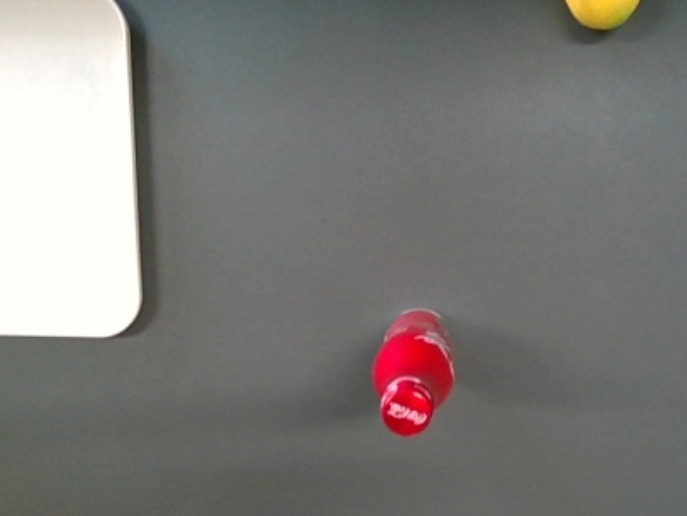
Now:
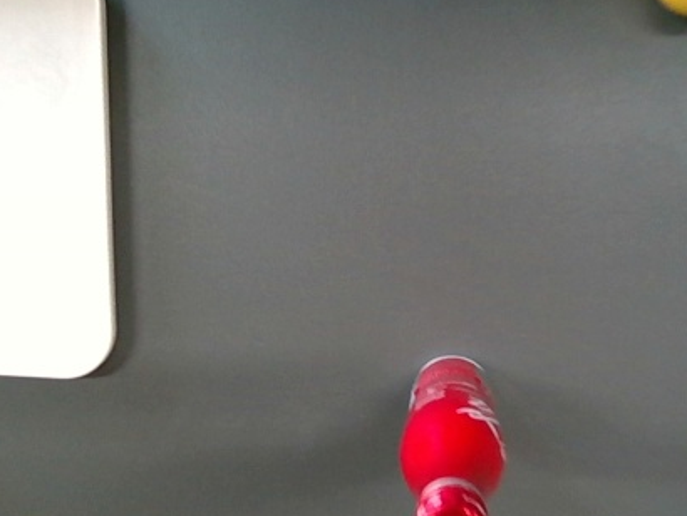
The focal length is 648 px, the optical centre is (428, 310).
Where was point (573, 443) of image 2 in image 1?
[520, 378]
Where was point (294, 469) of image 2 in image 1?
[291, 408]
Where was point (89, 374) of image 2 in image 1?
[120, 334]
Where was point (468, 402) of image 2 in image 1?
[425, 333]
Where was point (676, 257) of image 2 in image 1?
[596, 222]
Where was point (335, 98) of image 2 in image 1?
[317, 101]
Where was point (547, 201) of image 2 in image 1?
[490, 180]
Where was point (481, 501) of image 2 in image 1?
[430, 391]
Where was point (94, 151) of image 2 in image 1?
[122, 150]
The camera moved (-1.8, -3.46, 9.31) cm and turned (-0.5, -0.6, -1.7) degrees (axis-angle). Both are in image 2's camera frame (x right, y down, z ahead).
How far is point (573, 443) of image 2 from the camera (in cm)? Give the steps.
In image 1: (520, 378)
Lens distortion: small
Corrected for the turn = (520, 378) rotated by (0.5, 0.6, 1.7) degrees = (525, 375)
Disparity in y = 375 - 443 = -68 px
Pixels from centre = 375 - 310 = 65 px
Depth = (focal length * move down - pixels from centre * move ahead) / disparity = (648 * (-3.46) - 65 * 9.31) / (-68) = (-2242.08 - 605.15) / (-68) = -2847.23 / (-68) = 41.9 cm
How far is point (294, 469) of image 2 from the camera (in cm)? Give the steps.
In image 1: (291, 408)
Lens distortion: small
Corrected for the turn = (291, 408) rotated by (0.5, 0.6, 1.7) degrees = (295, 398)
Disparity in y = 398 - 469 = -71 px
Pixels from centre = 398 - 310 = 88 px
Depth = (focal length * move down - pixels from centre * move ahead) / disparity = (648 * (-3.46) - 88 * 9.31) / (-71) = (-2242.08 - 819.28) / (-71) = -3061.36 / (-71) = 43.1 cm
